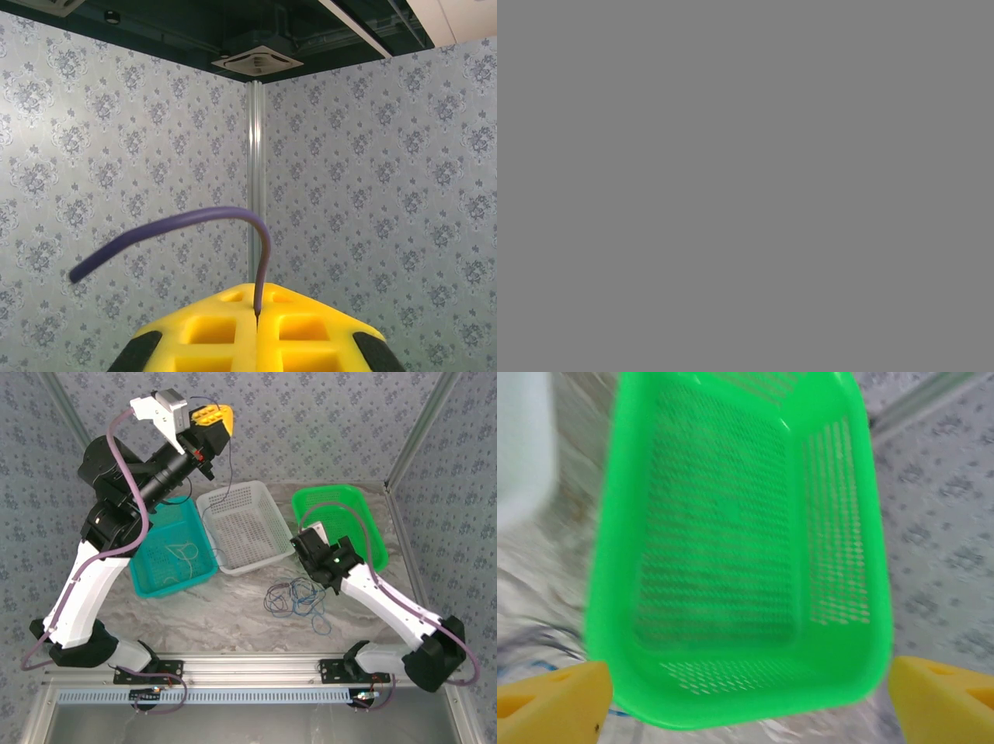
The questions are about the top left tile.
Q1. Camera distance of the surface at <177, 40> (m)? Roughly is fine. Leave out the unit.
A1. 3.59

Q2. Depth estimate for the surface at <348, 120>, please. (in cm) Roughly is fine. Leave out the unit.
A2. 73

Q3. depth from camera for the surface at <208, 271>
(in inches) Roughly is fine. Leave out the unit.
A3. 31

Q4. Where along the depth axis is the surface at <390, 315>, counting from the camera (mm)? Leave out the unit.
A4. 701

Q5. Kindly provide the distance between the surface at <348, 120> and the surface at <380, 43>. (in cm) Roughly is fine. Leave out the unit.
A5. 298

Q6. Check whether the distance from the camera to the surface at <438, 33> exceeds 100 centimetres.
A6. yes

